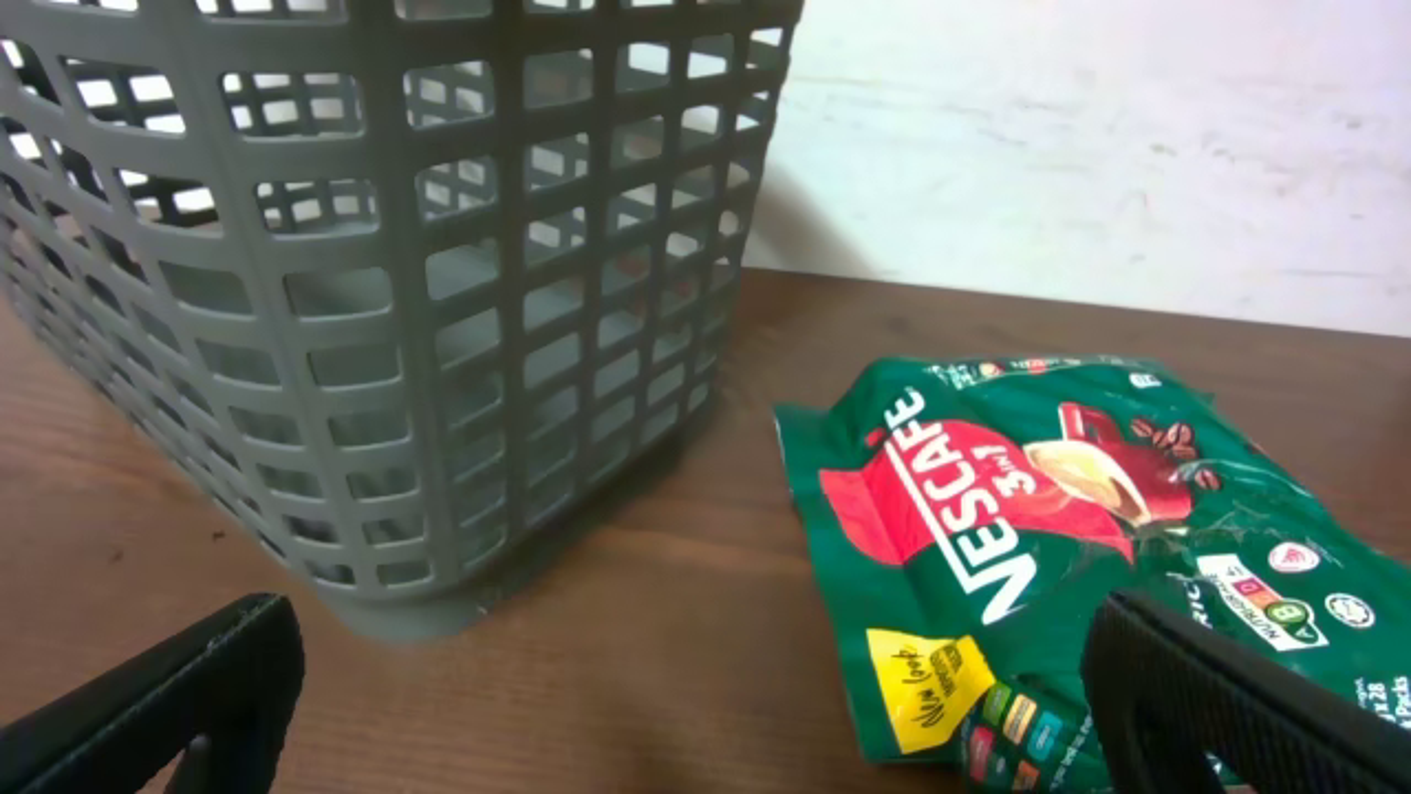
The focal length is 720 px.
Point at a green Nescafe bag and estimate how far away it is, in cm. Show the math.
Position in the image: (1026, 484)
Edge pixels: (826, 606), (1324, 509)
Apparent size = sqrt((1324 - 826)**2 + (606 - 509)**2) = 507 px
Actual size ~ 20.3 cm
Distance = focal length * actual size / apparent size = 720 * 20.3 / 507 = 28.8 cm
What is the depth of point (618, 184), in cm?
22.2
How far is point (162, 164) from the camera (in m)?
0.15
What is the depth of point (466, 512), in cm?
24.9
